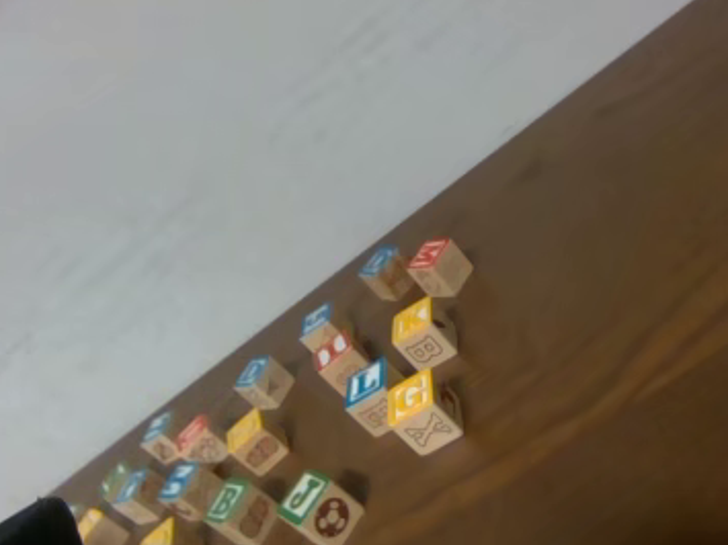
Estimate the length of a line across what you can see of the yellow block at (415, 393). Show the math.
True size ≈ 3.0 cm
Opposite edges: (388, 410), (434, 383)
Size in pixels = √((434 − 388)² + (410 − 383)²) = 53 px
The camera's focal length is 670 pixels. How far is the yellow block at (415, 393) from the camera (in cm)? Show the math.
Distance = focal length × true size ÷ size in pixels = 670 × 3.0 ÷ 53 = 37.9 cm
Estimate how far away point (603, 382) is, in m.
0.324
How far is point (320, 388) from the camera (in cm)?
49.4
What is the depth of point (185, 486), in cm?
46.1
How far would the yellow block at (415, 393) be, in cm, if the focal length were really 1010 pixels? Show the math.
Distance = focal length × true size ÷ size in pixels = 1010 × 3.0 ÷ 53 = 57.2 cm
